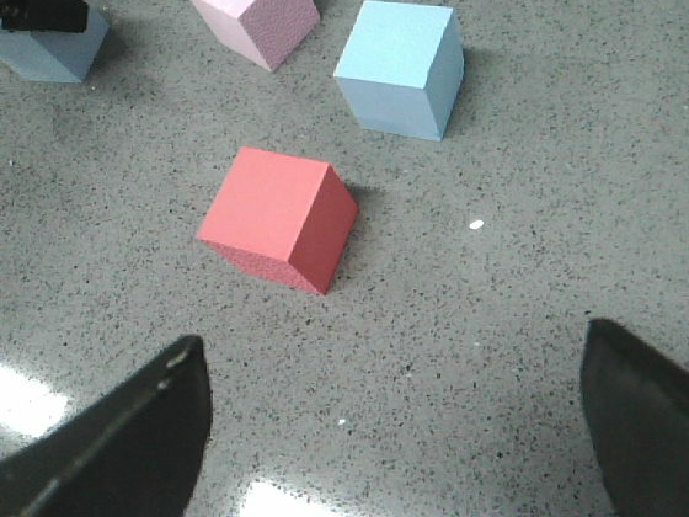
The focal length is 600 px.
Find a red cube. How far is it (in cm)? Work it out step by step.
Position in the image: (279, 218)
Edges: (219, 192), (346, 240)
Apparent span = √((346 - 219)² + (240 - 192)²) = 136 px
Physical span ≈ 8.2 cm
Distance from the camera = focal length · physical span / apparent span = 600 · 8.2 / 136 = 36.2 cm
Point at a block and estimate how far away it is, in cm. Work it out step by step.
Position in the image: (400, 68)
Edges: (388, 132), (411, 3)
Apparent span = √((411 - 388)² + (132 - 3)²) = 131 px
Physical span ≈ 8.3 cm
Distance from the camera = focal length · physical span / apparent span = 600 · 8.3 / 131 = 38.0 cm
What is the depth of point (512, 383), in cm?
32.6
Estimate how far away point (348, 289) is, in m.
0.371
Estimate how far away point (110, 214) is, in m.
0.441
